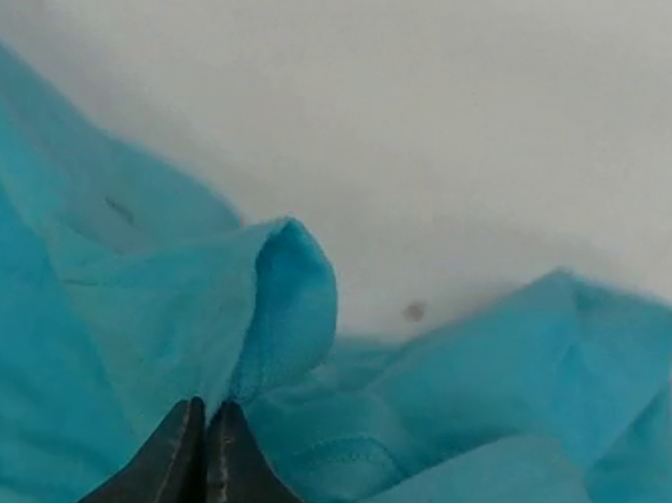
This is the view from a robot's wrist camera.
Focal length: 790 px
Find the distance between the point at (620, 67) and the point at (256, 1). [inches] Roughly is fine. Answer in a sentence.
The Euclidean distance from the point at (620, 67) to the point at (256, 1) measures 6 in.
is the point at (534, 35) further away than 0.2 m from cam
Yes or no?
yes
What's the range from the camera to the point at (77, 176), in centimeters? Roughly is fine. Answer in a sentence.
Relative to the camera, the point at (77, 176) sits at a depth of 28 cm.
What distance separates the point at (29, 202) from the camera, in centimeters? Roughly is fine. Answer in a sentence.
The camera is separated from the point at (29, 202) by 26 cm.
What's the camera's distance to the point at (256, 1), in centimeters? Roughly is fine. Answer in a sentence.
The camera is separated from the point at (256, 1) by 33 cm.
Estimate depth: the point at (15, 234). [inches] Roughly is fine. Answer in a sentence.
The camera is separated from the point at (15, 234) by 12 in.
